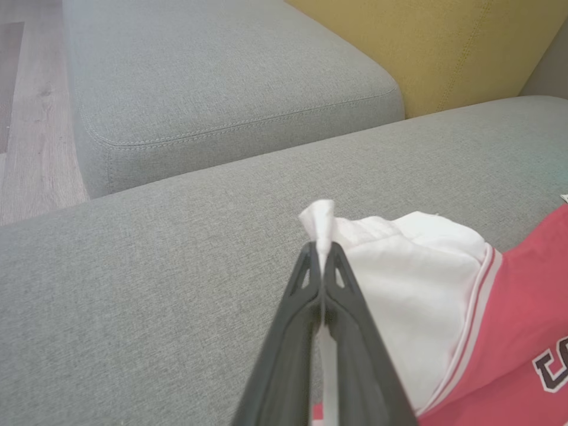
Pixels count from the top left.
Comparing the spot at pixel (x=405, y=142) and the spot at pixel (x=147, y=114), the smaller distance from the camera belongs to the spot at pixel (x=405, y=142).
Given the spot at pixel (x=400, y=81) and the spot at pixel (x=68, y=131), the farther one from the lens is the spot at pixel (x=68, y=131).
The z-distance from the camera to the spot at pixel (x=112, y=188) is 41.4 centimeters.
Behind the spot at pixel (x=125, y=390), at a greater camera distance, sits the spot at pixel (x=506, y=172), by 12.9 centimeters.
